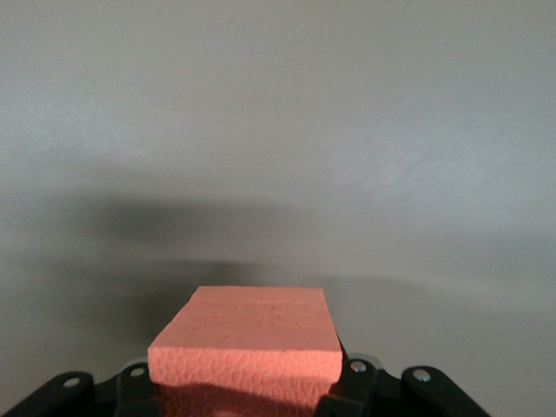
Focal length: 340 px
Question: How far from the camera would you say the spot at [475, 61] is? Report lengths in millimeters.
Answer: Depth: 239 mm.

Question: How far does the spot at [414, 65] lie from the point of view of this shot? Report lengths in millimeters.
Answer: Looks like 242 mm.

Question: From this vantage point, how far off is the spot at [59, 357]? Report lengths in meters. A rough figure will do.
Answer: That's 0.27 m.

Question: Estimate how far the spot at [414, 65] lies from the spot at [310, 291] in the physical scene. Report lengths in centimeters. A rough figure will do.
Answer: They're about 19 cm apart.

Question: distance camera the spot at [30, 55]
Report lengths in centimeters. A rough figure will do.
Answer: The depth is 26 cm.

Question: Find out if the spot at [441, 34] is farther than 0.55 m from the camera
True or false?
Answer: False.

